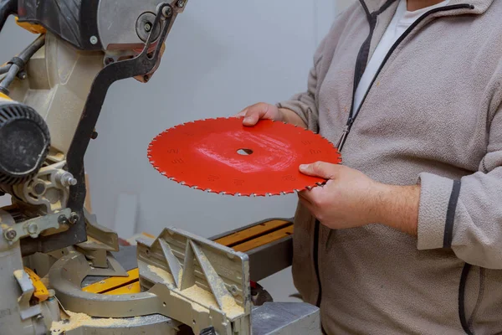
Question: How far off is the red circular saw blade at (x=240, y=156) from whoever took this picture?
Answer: approximately 1.35 m

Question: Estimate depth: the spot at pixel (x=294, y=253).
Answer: approximately 1.59 m

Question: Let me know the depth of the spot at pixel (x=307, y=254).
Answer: approximately 1.55 m

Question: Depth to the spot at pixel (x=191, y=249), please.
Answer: approximately 1.26 m

